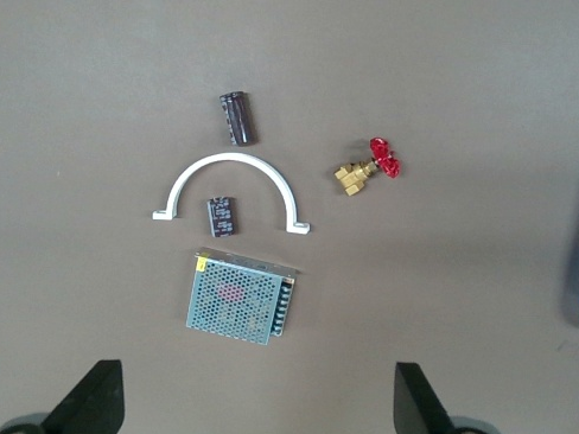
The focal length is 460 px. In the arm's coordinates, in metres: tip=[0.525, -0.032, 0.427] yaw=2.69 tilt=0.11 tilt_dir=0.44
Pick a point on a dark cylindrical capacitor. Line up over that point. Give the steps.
Dark cylindrical capacitor: at (234, 102)
Going straight down, the gripper lands at: (303, 203)
Error right in the picture ≈ -0.079 m
Error up in the picture ≈ 0.126 m
Picture right, in the arm's axes = (cos(yaw), sin(yaw)) = (cos(2.69), sin(2.69)) = (-0.900, 0.436)
Picture up, in the arm's axes = (-sin(yaw), cos(yaw)) = (-0.436, -0.900)
Move = error right × picture right + error up × picture up = -0.079 × (-0.900, 0.436) + 0.126 × (-0.436, -0.900) = (0.016, -0.148) m
Target = tip + move = (0.525, -0.032) + (0.016, -0.148) = (0.541, -0.180) m
Length of the move = √(0.016² + (-0.148)²) = 0.149 m
Lined up already (within 0.02 m)? 0.149 ≥ 0.02, so no
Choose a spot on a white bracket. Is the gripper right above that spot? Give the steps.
White bracket: at (296, 227)
Going straight down, the gripper lands at: (303, 203)
Error right in the picture ≈ -0.008 m
Error up in the picture ≈ -0.026 m
Picture right, in the arm's axes = (cos(yaw), sin(yaw)) = (cos(2.69), sin(2.69)) = (-0.900, 0.436)
Picture up, in the arm's axes = (-sin(yaw), cos(yaw)) = (-0.436, -0.900)
Move = error right × picture right + error up × picture up = -0.008 × (-0.900, 0.436) + (-0.026) × (-0.436, -0.900) = (0.019, 0.020) m
Target = tip + move = (0.525, -0.032) + (0.019, 0.020) = (0.544, -0.012) m
Length of the move = √(0.019² + 0.020²) = 0.028 m
Lined up (within 0.02 m)? 0.028 ≥ 0.02, so no
